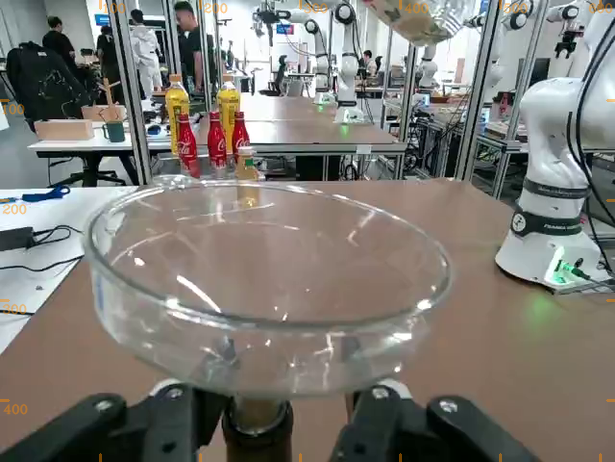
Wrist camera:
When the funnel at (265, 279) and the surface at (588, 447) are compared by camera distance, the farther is the surface at (588, 447).
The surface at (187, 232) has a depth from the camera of 186 mm.
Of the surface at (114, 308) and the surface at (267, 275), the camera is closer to the surface at (114, 308).
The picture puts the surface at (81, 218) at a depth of 1039 mm.
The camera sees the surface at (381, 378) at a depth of 111 mm.
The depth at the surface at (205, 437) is 115 mm.
